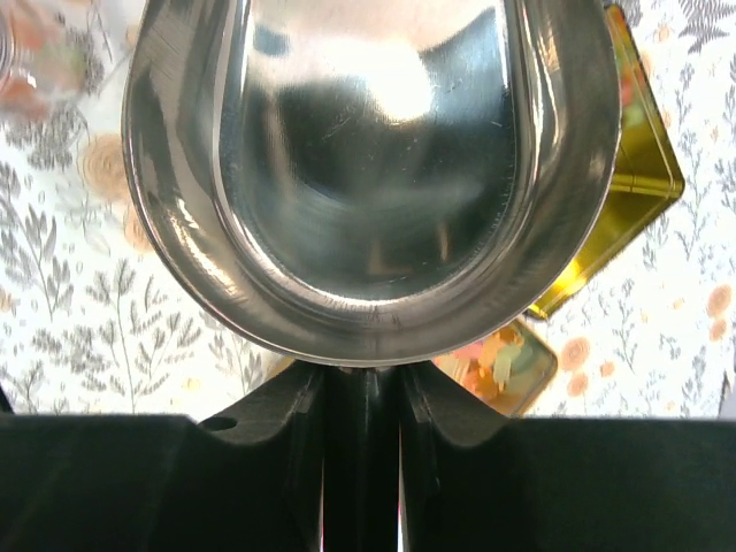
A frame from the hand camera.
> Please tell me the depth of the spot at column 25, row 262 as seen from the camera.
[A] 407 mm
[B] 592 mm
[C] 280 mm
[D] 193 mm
[C] 280 mm
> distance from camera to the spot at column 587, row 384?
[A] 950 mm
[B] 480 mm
[B] 480 mm
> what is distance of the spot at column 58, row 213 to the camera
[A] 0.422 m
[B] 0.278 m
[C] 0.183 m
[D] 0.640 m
[B] 0.278 m
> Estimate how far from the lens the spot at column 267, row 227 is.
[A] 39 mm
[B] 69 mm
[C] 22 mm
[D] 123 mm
[D] 123 mm
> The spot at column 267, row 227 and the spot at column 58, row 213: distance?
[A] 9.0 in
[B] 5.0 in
[A] 9.0 in
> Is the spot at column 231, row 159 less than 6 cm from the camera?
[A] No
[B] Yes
[A] No
